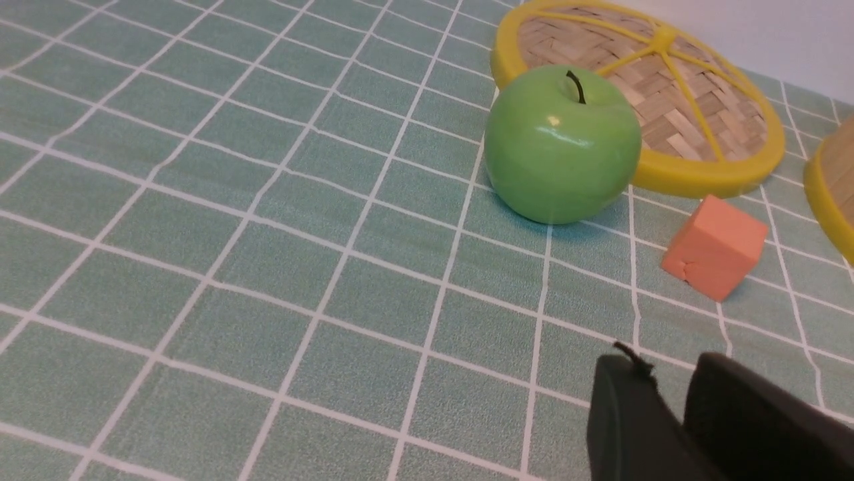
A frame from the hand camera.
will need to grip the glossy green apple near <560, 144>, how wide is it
7.8 cm.
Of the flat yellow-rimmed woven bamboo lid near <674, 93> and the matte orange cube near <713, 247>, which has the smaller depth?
The matte orange cube.
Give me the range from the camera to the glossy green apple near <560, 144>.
28.4 cm.
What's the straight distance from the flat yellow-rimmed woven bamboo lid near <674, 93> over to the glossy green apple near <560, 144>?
16.6 cm.
